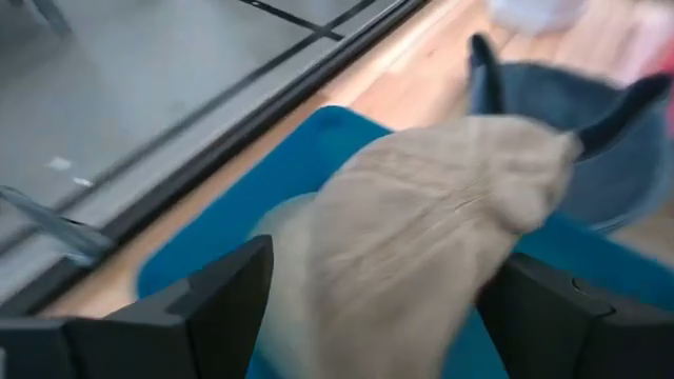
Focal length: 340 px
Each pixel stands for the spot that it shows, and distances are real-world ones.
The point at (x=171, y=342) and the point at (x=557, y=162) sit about 10.7 cm from each other.
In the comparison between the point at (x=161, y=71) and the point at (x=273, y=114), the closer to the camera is the point at (x=273, y=114).
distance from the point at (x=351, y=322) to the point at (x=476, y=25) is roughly 49.2 cm
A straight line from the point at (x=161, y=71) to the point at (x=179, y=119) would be 43.9 cm long.
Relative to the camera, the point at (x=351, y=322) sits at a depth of 9.6 cm.
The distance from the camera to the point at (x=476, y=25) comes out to 46.6 cm.
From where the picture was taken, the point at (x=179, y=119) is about 162.2 cm away.
